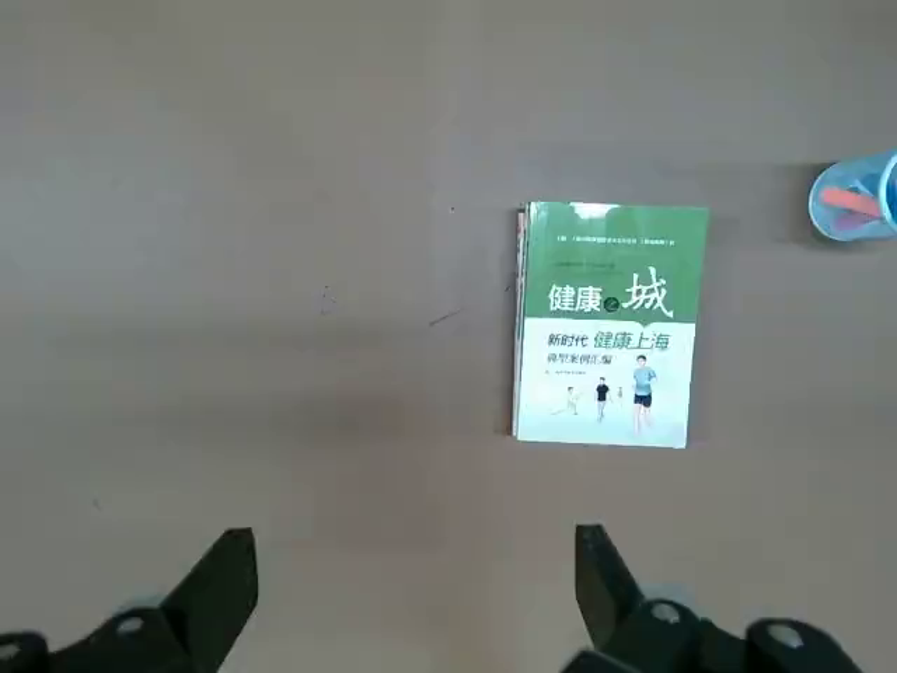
Query: To line the hand up with the green-and-white book, how far left or right, and how far up or down in centimeters?
Result: right by 16.2 cm, up by 2.4 cm
Query: In the direction the gripper is pointing, how far off is the green-and-white book in centimeters?
Result: 39.0 cm
